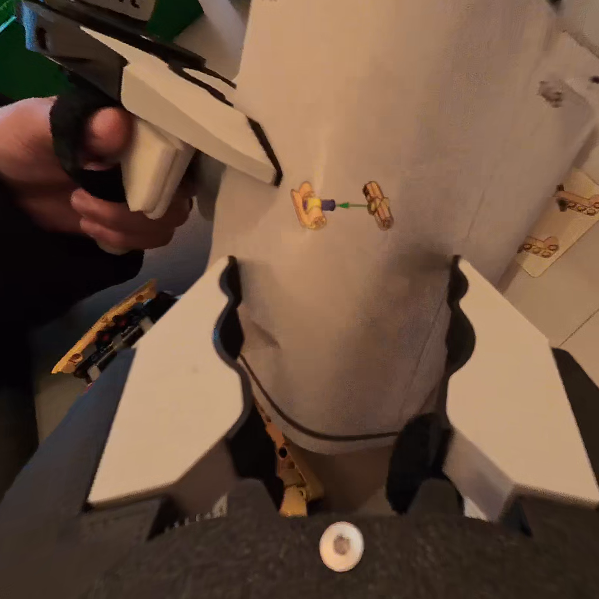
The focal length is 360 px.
Between the surface at <569, 25> and the surface at <368, 222>, the distance is 254 millimetres.
The camera sees the surface at <46, 485> at a depth of 68 millimetres.
The surface at <569, 25> is at a depth of 227 millimetres.
Taking depth into account, the surface at <46, 485> and the surface at <194, 318> are 46 millimetres apart.
